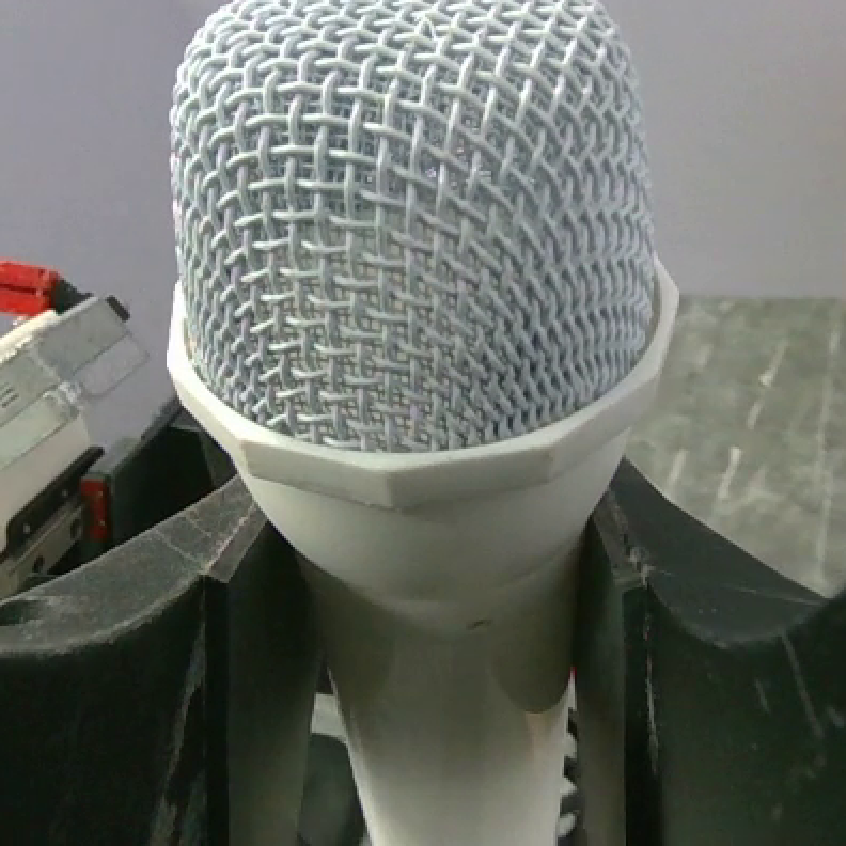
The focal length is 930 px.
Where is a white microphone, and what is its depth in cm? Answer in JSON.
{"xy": [426, 291], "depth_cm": 7.7}
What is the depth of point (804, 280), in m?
0.740
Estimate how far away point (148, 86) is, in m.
0.860
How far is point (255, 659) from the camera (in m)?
0.102
